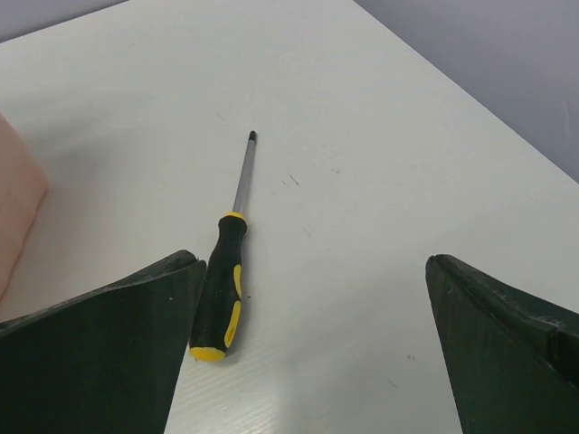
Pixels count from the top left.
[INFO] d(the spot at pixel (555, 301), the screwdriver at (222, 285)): 20.8 centimetres
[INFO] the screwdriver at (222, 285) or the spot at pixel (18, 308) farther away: the spot at pixel (18, 308)
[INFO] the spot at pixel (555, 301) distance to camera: 23.0 centimetres
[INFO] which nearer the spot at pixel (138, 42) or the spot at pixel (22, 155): the spot at pixel (22, 155)
